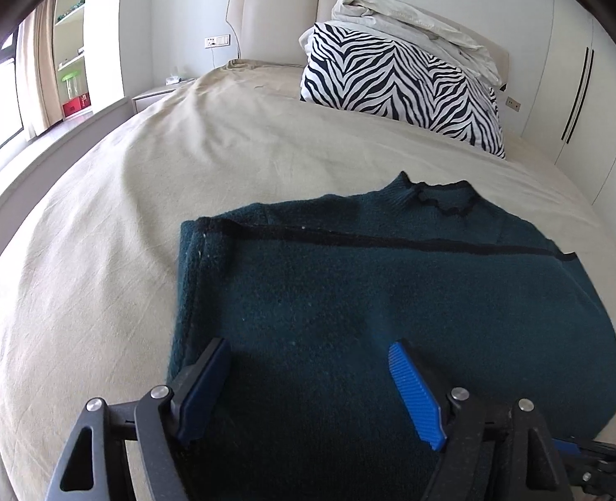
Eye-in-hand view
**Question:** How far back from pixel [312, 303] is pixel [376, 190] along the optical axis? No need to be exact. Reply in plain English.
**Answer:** The depth of pixel [376, 190] exceeds that of pixel [312, 303] by 0.13 m.

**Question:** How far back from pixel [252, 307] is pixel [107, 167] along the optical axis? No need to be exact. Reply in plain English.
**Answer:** The depth of pixel [107, 167] exceeds that of pixel [252, 307] by 0.14 m.

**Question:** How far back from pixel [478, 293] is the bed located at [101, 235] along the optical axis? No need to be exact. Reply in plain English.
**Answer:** The depth of the bed located at [101, 235] exceeds that of pixel [478, 293] by 0.03 m.

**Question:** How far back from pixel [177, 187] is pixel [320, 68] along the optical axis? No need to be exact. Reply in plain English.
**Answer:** The depth of pixel [320, 68] exceeds that of pixel [177, 187] by 0.29 m.

